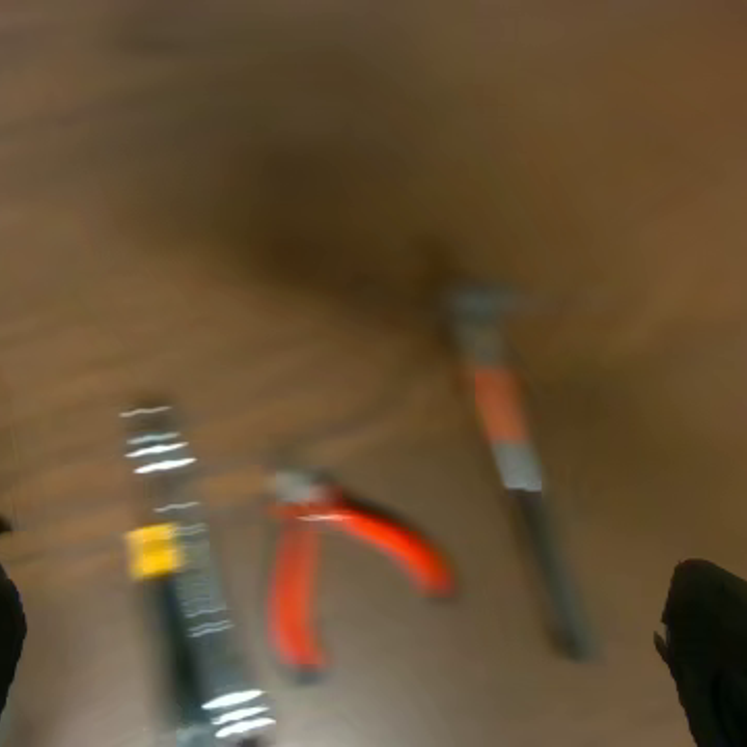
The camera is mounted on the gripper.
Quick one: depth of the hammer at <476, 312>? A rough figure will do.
14 inches
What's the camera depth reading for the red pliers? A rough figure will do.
13 inches
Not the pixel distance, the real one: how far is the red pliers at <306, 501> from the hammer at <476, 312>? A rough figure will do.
5 inches
